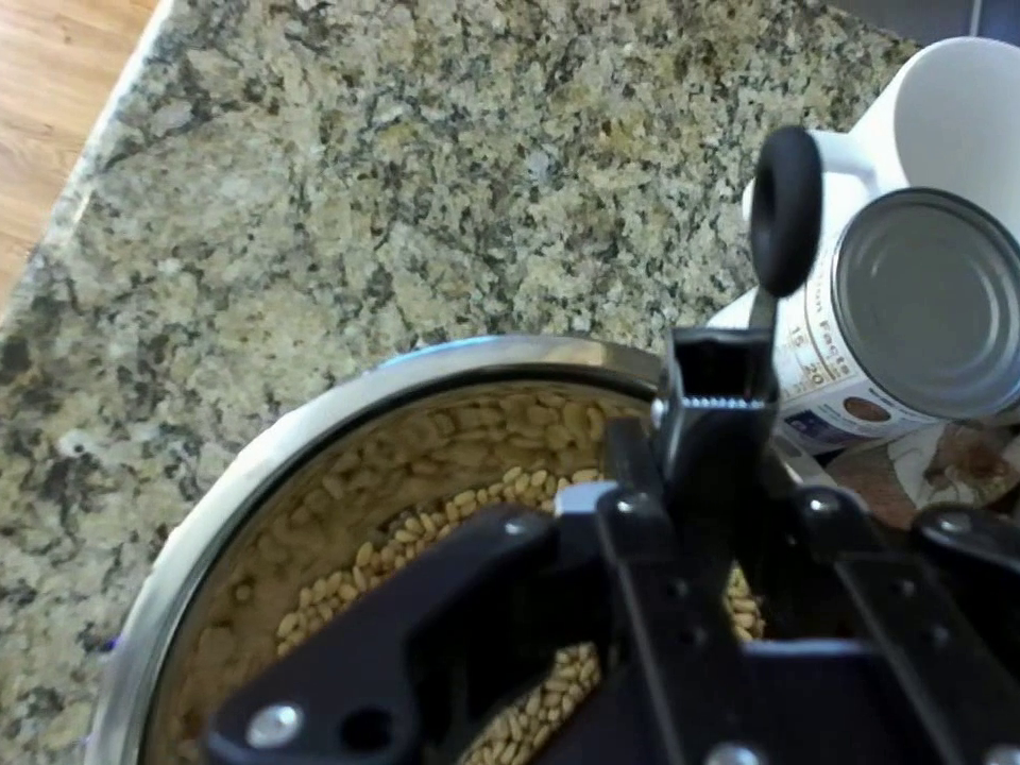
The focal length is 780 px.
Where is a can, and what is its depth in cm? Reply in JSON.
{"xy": [911, 322], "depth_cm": 24.0}
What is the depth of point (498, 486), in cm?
27.6
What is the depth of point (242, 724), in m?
0.081
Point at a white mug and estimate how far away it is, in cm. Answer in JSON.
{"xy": [978, 129], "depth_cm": 30.2}
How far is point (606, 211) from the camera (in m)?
0.348
